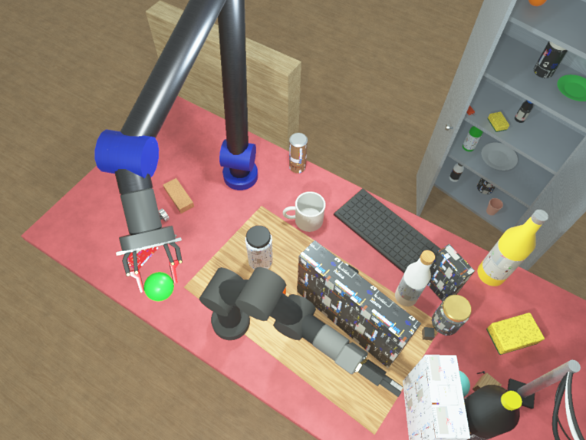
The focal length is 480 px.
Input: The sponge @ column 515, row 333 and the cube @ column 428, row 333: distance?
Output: 0.21 m.
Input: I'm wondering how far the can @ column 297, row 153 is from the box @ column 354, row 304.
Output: 0.53 m.
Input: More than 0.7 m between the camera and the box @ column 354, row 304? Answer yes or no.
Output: Yes.
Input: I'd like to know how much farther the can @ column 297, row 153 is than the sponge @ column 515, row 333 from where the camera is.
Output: 0.21 m.
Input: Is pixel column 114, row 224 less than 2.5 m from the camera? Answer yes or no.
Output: Yes.
